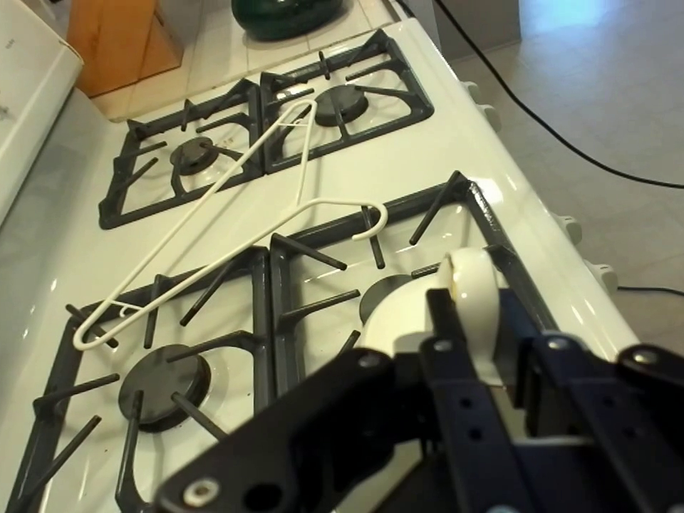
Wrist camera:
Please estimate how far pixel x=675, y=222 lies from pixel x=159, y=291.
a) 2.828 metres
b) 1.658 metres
b
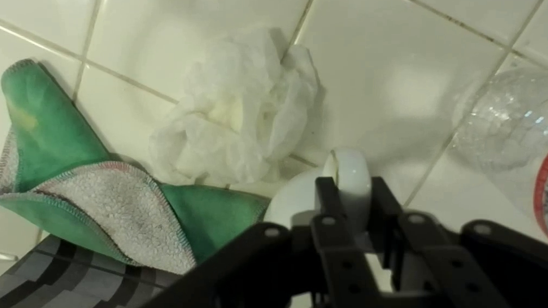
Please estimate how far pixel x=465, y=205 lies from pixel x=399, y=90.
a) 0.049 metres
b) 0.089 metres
b
